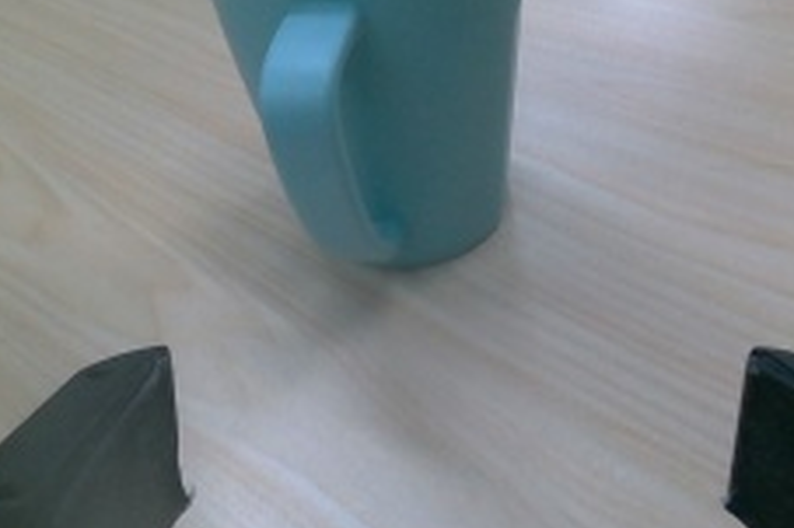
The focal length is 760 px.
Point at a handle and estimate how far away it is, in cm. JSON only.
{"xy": [313, 43], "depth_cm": 15.6}
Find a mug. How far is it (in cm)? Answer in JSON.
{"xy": [365, 15], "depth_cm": 16.6}
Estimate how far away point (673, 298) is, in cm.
21.7
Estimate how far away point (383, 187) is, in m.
0.209
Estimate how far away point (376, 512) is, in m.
0.186
